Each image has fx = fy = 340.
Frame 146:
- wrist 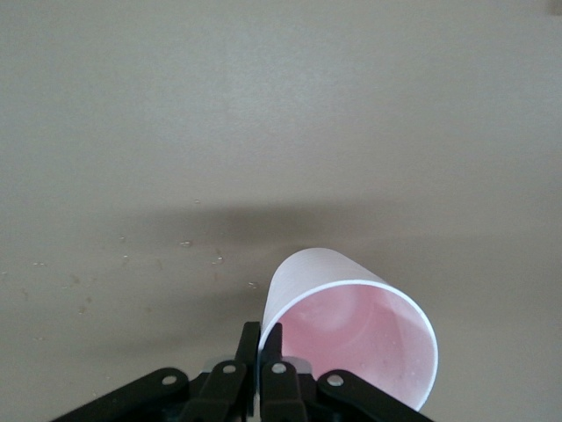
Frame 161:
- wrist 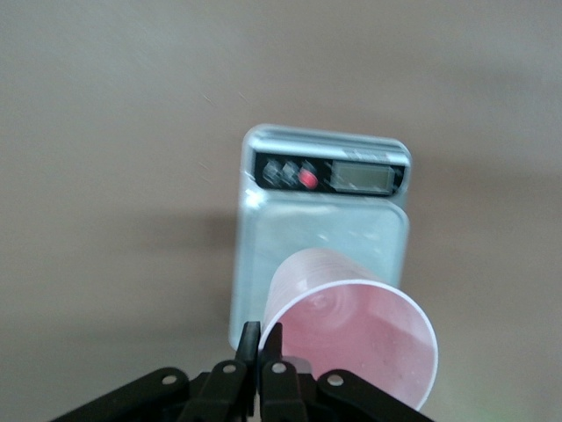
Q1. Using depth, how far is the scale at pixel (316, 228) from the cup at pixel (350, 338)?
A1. Approximately 10.4 cm.

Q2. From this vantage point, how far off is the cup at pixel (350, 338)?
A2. Approximately 21.1 cm.

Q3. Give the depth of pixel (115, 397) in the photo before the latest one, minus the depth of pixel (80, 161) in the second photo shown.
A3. -16.5 cm.

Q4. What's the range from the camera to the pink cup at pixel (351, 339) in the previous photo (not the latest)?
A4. Approximately 21.4 cm.

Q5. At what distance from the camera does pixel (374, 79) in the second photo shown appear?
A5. Approximately 30.4 cm.

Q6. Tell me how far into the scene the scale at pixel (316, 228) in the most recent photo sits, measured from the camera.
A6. Approximately 29.1 cm.

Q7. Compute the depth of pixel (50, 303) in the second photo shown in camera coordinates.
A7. Approximately 28.4 cm.

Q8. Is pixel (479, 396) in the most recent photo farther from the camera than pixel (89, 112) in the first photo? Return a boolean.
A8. True

